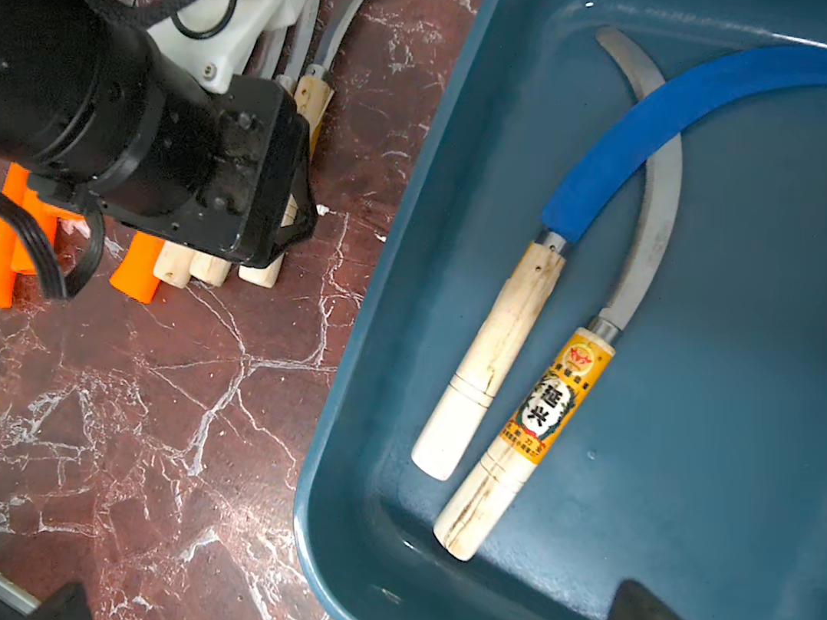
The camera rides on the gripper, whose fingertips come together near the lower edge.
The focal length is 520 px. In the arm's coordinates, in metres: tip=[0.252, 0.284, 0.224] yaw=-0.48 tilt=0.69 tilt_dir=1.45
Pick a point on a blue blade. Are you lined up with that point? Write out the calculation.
Blue blade: at (739, 75)
Where the gripper would land, going straight down: (449, 479)
Error right in the image ≈ 0.152 m
Error up in the image ≈ 0.193 m
Image right, in the arm's axes = (cos(yaw), sin(yaw)) = (cos(-0.48), sin(-0.48)) = (0.887, -0.462)
Image up, in the arm's axes = (-sin(yaw), cos(yaw)) = (0.462, 0.887)
Move = error right × image right + error up × image up = 0.152 × (0.887, -0.462) + 0.193 × (0.462, 0.887) = (0.224, 0.101) m
New position = tip + move = (0.252, 0.284) + (0.224, 0.101) = (0.476, 0.385) m
Distance to move = √(0.224² + 0.101²) = 0.246 m
Lined up (within 0.02 m)? 0.246 ≥ 0.02, so no
